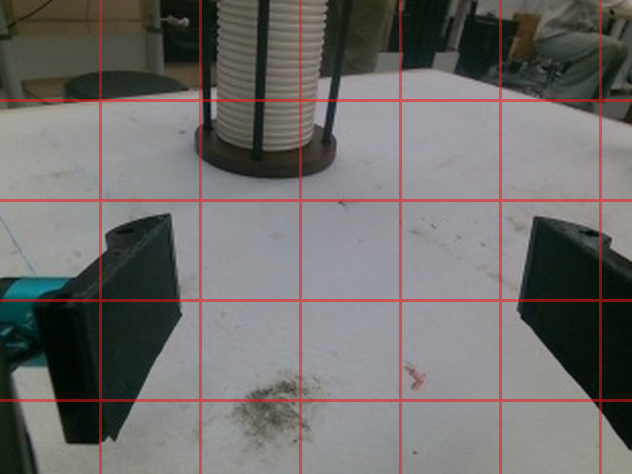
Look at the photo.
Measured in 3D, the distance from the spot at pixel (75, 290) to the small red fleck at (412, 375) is 129 mm.
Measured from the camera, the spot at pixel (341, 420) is 143 mm away.
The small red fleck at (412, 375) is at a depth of 164 mm.
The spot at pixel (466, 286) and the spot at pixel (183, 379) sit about 141 mm from each other.
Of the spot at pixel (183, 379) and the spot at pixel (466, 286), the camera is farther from the spot at pixel (466, 286).
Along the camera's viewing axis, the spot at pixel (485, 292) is 217 mm out.
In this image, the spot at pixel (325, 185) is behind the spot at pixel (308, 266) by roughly 83 mm.
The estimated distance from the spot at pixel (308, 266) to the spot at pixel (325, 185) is 97 mm.
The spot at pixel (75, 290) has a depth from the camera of 66 mm.
